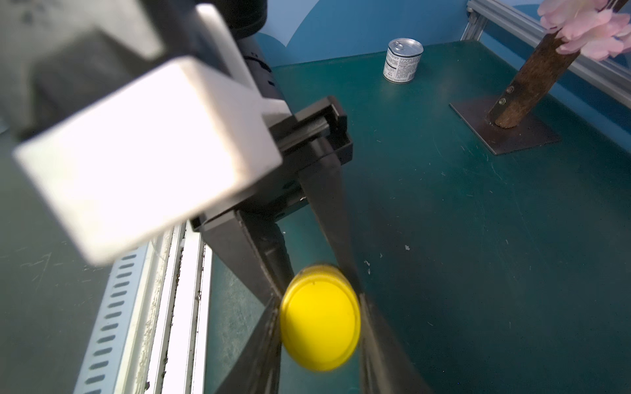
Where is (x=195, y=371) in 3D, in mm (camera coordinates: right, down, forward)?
(-128, 185, 236)

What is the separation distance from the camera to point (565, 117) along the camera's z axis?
0.450 m

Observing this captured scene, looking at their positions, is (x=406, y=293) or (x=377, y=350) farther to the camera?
(x=406, y=293)

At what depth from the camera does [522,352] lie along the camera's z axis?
0.239m

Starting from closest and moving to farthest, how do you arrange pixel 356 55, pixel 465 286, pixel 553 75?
pixel 465 286
pixel 553 75
pixel 356 55

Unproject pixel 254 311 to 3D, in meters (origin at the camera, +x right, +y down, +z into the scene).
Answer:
(-0.073, 0.142, 0.266)

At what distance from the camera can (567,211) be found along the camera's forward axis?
33.1 cm

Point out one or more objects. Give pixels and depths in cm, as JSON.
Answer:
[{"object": "round disc", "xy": [320, 317], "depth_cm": 8.4}]

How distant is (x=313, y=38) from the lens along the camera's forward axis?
1.842ft

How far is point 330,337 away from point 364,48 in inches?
26.34

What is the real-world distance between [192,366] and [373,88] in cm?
55.4

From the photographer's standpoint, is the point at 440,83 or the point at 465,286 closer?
the point at 465,286

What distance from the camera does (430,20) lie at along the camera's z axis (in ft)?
1.947

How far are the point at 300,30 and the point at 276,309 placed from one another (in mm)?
606

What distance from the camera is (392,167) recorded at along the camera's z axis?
0.384 metres

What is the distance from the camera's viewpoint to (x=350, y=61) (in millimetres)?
595

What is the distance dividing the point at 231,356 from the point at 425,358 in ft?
0.688

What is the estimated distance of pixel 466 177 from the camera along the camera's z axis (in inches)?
14.56
